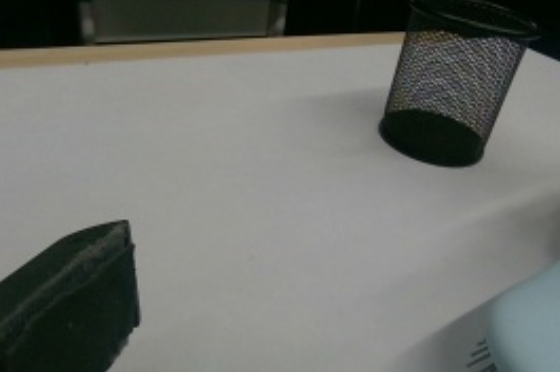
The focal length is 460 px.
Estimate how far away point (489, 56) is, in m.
0.285
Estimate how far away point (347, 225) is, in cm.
25.8
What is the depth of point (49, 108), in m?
0.302
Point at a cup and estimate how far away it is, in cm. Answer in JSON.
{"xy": [465, 39], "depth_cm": 28.1}
